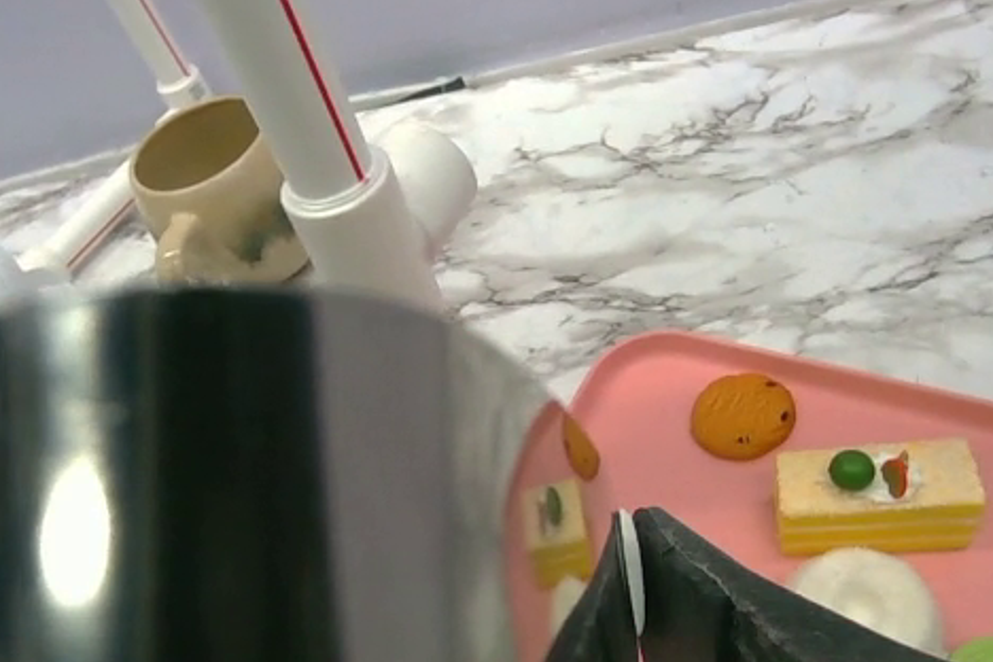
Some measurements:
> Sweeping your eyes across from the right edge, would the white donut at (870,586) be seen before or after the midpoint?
Before
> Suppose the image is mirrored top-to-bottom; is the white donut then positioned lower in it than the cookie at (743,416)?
No
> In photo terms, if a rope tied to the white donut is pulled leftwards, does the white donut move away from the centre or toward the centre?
Toward the centre
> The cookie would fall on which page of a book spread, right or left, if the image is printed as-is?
Right
